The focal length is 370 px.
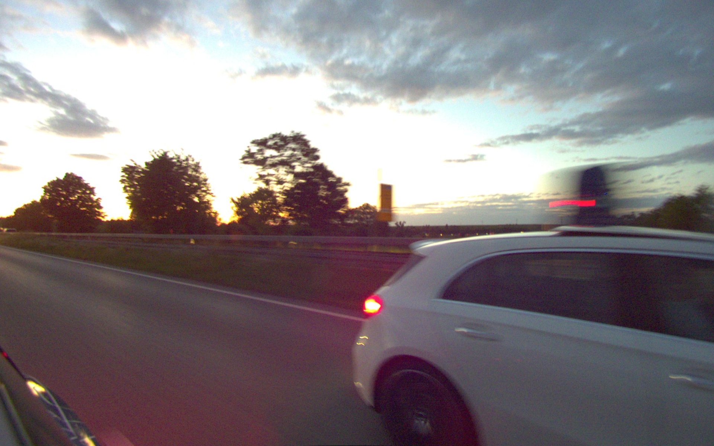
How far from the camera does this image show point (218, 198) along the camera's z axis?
4774cm

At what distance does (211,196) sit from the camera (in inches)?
1851

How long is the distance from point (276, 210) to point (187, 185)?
17.7 metres

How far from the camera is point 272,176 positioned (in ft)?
98.3

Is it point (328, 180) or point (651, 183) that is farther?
point (328, 180)

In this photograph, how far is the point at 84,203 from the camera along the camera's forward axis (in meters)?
78.4

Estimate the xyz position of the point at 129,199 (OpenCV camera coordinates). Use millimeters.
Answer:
(-26020, -2606, 43516)

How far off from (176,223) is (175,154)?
821 cm

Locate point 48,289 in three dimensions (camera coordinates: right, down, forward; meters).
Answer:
(-7.62, 1.66, 9.35)

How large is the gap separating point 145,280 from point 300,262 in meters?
4.40

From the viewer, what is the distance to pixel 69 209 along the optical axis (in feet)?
248

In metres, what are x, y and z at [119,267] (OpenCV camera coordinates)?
(-9.06, 1.73, 14.47)

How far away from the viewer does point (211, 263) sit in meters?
11.7

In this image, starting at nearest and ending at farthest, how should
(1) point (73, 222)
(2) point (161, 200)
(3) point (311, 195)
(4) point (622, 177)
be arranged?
(4) point (622, 177), (3) point (311, 195), (2) point (161, 200), (1) point (73, 222)

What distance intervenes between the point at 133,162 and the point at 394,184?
39.2 meters

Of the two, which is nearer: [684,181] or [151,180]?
[684,181]

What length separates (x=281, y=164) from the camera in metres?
29.8

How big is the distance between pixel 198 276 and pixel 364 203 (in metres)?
15.2

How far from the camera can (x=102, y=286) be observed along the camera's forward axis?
9.55 meters

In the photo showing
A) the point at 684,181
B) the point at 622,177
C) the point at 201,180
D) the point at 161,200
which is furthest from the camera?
the point at 201,180

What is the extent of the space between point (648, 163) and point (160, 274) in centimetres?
1539

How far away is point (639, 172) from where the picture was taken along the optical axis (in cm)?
1121

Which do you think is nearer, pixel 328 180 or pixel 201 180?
pixel 328 180
